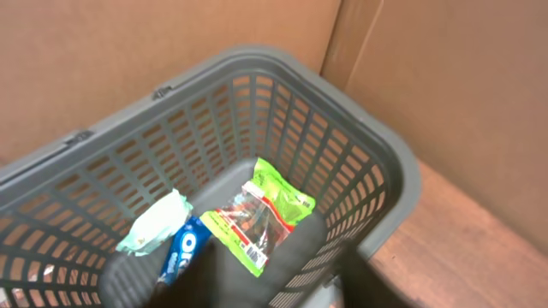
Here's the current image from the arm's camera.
**Give the straight-line distance between the grey basket at 250,107 and the tool tip. [cm] Round it. Number only.**
36

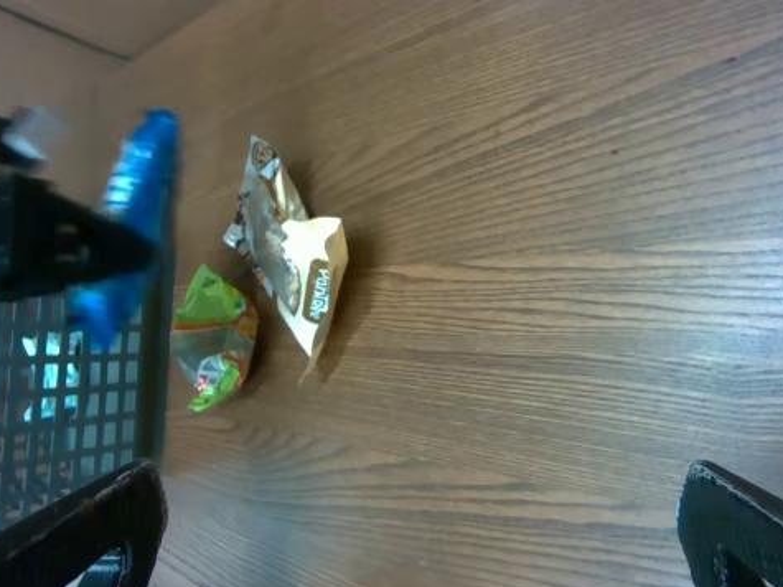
**Give the straight-line distance between the snack bag at 294,244 and the tool tip. [cm] Round it. Number only.**
41

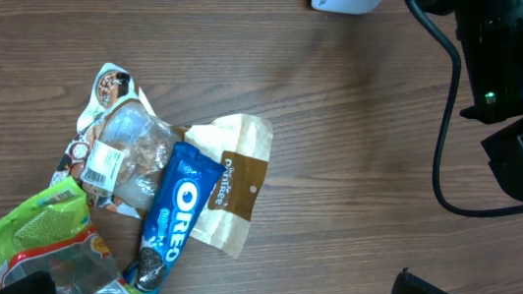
**Give the straight-line distance between the packet at 135,139 and the tool tip. [cm] Round it. Number only.**
26

